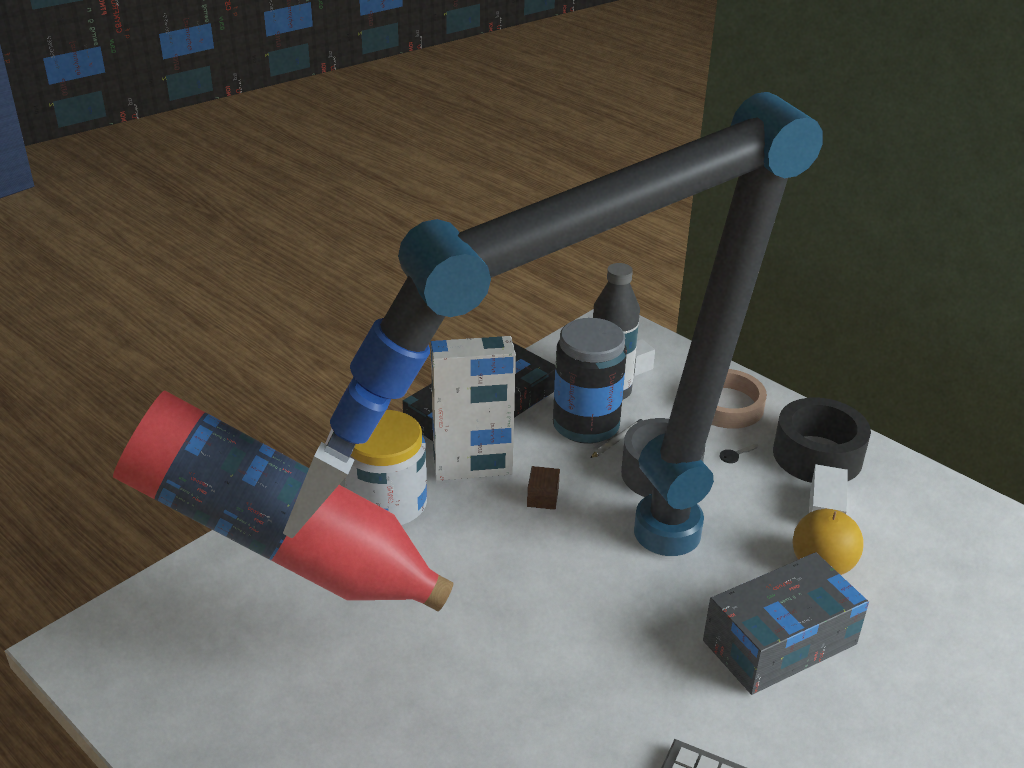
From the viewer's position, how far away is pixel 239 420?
2.64m

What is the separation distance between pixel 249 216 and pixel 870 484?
244.7 cm

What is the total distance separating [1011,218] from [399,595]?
0.89 metres

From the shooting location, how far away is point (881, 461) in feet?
4.60

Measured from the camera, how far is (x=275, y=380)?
2769 mm

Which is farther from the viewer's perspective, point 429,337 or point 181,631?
point 181,631

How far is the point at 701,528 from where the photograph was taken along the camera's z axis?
126.2 cm

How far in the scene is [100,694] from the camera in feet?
3.61

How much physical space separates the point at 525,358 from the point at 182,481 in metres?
0.59

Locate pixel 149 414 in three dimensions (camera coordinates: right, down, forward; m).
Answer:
(-0.310, 0.026, 1.001)

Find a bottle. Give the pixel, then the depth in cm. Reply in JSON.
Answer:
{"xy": [263, 503], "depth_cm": 101.0}

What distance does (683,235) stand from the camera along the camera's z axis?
11.095 feet

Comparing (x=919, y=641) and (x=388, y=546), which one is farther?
(x=919, y=641)

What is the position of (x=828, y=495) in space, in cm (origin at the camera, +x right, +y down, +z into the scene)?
(35.0, 12.3, 129.7)

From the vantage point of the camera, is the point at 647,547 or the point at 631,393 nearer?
the point at 647,547

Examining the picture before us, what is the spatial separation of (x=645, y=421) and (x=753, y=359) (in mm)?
490

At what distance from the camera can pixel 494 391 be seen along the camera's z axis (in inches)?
50.88

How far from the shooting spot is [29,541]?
91.22 inches

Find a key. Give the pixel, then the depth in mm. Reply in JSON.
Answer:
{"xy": [734, 455], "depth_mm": 1401}
